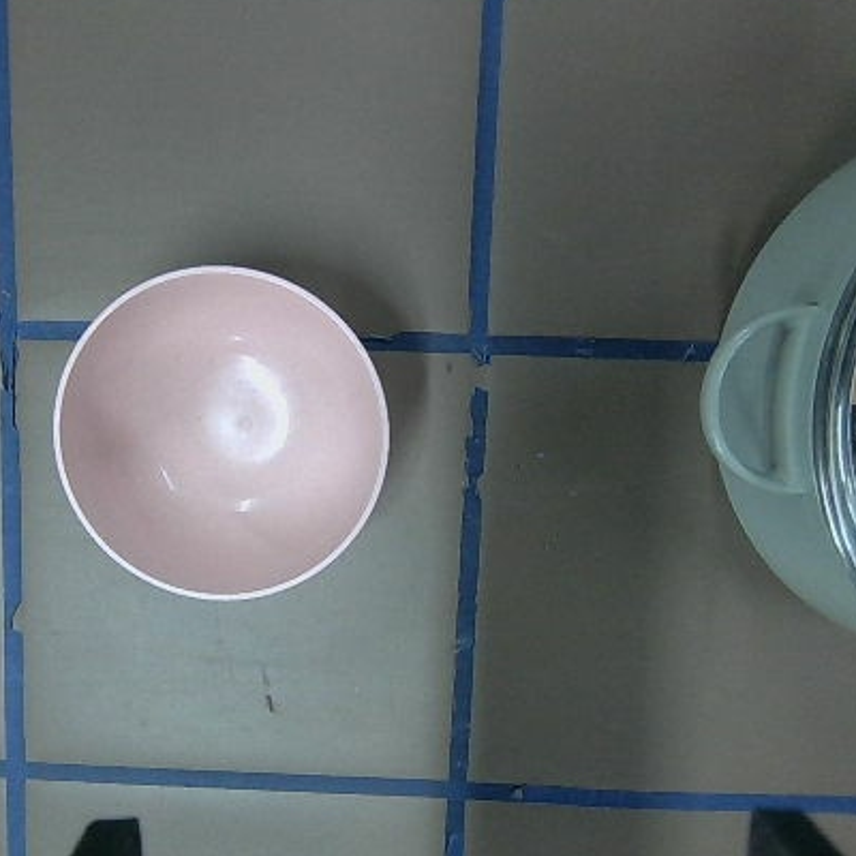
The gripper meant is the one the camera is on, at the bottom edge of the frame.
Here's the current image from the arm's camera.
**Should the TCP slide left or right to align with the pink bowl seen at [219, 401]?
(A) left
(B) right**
A

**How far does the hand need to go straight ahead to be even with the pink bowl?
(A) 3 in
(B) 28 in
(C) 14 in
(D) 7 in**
C

